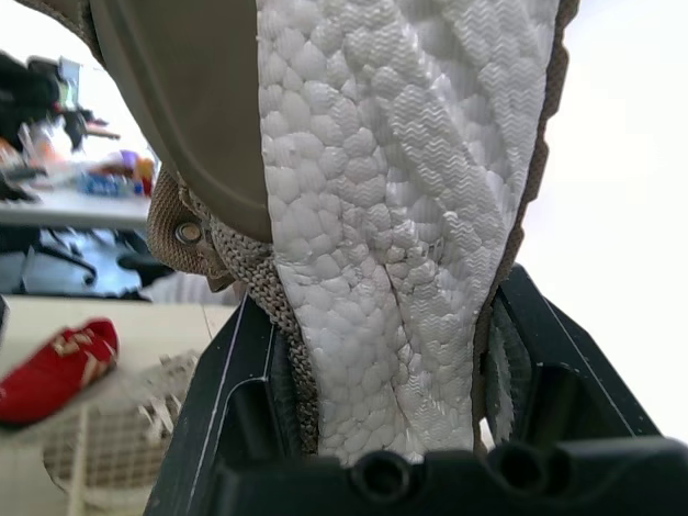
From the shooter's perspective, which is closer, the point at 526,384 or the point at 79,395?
the point at 526,384

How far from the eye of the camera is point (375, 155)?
0.201ft

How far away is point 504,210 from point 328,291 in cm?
3.1

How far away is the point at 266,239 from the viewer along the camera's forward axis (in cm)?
6.8

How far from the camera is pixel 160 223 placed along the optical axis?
8.6 centimetres

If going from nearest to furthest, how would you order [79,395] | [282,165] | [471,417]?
[282,165] → [471,417] → [79,395]

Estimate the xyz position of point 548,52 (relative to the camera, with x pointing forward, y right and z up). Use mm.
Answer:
(61, 30, 30)

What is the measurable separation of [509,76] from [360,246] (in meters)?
0.03

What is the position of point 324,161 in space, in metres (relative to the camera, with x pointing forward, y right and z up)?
(0.061, -0.003, 0.014)

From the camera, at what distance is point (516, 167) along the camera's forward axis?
0.07m

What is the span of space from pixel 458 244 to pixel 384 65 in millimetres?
29

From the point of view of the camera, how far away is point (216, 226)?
0.07m

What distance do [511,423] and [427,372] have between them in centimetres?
1.6

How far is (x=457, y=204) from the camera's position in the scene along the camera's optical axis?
65 millimetres

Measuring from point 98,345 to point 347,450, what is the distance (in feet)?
1.77

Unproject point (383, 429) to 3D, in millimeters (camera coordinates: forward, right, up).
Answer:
(83, 8, -33)

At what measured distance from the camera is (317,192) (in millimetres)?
62

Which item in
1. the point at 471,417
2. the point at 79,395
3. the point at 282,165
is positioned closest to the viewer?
the point at 282,165

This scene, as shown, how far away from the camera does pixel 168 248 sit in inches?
3.42

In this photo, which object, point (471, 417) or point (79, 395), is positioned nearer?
point (471, 417)

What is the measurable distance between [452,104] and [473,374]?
0.163 feet

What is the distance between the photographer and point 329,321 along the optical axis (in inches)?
2.73

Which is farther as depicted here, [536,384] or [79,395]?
[79,395]
